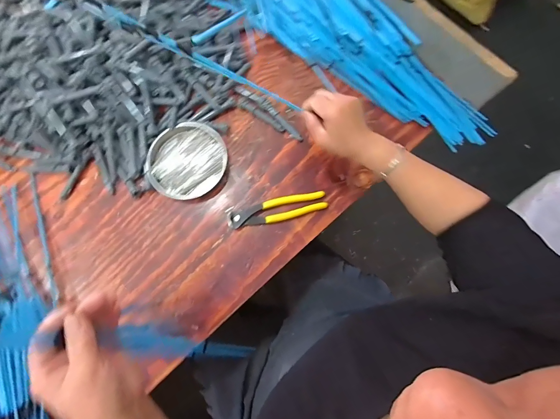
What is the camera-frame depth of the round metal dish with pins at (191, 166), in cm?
51.6
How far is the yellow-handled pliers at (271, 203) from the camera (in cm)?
50.3
